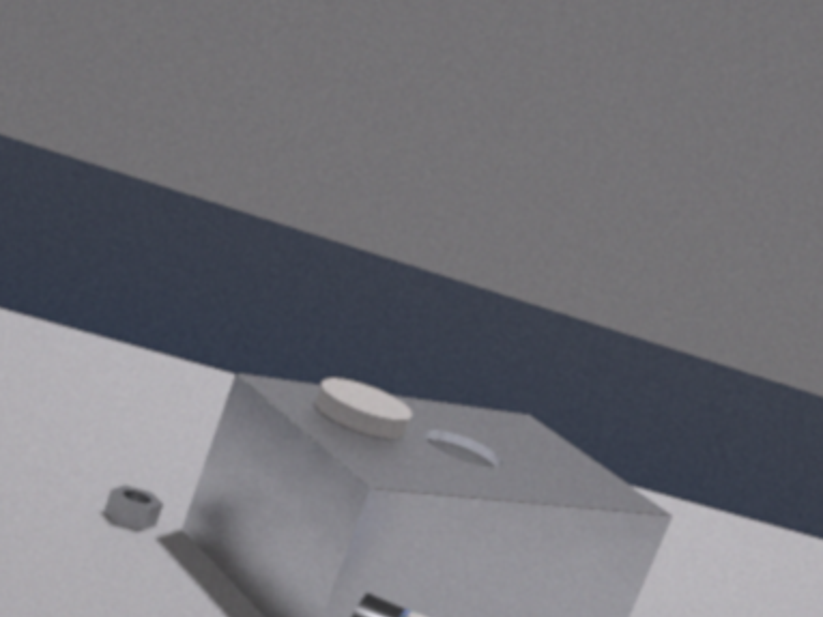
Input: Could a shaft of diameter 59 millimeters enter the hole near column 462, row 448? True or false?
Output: False.
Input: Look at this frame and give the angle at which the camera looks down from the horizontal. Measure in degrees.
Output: 12
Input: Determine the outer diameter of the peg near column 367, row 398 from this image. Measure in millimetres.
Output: 39
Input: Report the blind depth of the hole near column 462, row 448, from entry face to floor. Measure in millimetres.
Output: 4
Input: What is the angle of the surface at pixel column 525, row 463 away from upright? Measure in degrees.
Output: 90
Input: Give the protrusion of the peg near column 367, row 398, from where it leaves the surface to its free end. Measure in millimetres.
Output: 9
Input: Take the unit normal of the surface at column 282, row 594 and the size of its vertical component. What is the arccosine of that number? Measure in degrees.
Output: 90
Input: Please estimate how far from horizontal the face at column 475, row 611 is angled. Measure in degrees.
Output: 90
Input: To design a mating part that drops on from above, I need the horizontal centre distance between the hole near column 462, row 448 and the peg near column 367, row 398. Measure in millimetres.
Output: 46
